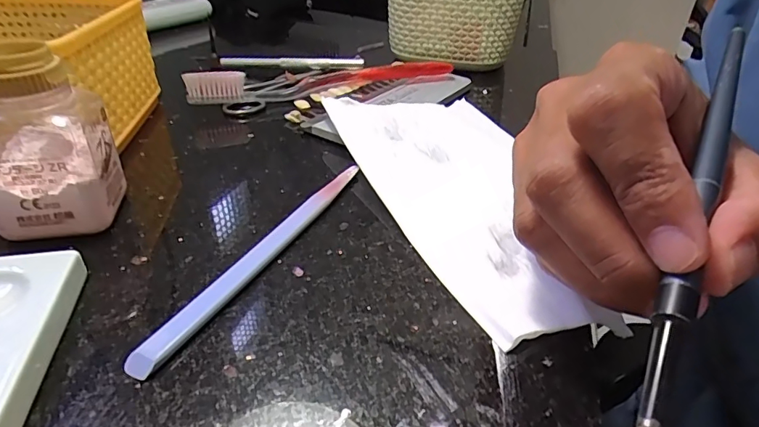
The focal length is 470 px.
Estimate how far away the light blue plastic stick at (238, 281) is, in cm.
18.7
